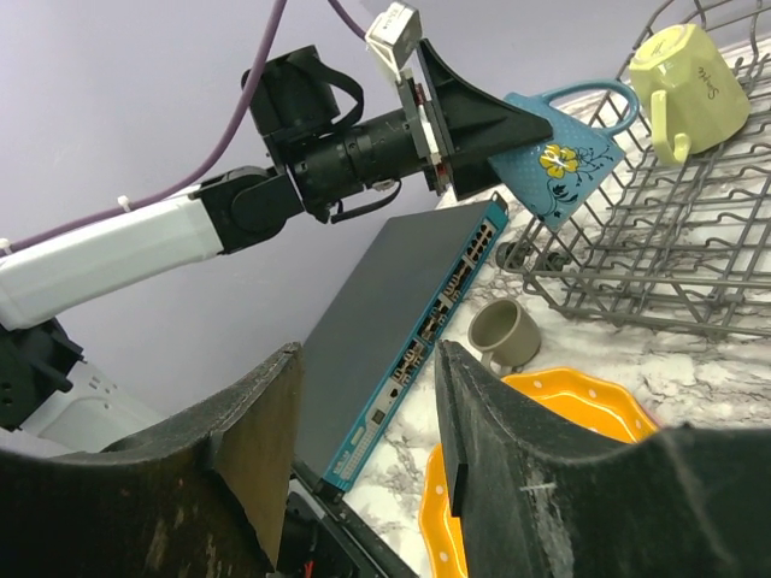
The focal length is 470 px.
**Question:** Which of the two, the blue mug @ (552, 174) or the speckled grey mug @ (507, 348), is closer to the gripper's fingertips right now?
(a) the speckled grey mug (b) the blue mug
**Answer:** b

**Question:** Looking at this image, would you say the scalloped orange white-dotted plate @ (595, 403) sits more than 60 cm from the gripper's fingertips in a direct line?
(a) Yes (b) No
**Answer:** b

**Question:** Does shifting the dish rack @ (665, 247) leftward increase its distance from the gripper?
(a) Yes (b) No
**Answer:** b

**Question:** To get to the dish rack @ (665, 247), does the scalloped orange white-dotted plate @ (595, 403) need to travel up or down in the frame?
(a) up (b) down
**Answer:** a

